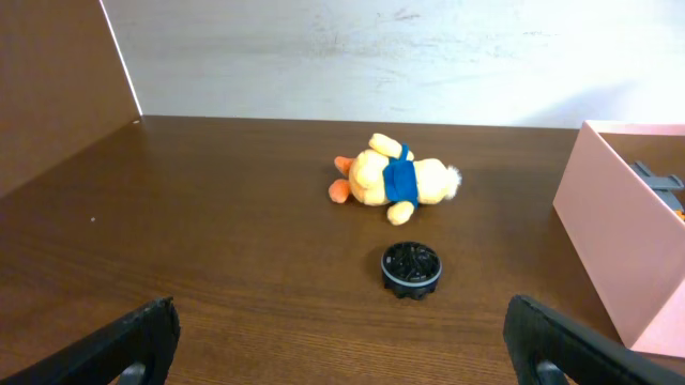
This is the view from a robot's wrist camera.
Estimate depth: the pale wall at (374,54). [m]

0.555

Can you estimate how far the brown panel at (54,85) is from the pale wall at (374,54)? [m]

0.491

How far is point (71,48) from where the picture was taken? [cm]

54.1

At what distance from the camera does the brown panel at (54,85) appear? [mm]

519

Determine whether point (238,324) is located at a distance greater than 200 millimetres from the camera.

yes

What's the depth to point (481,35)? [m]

0.511

